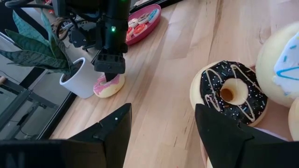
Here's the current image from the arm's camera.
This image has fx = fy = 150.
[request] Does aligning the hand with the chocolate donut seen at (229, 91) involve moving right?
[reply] Yes.
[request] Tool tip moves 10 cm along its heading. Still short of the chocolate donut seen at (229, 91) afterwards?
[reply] No.
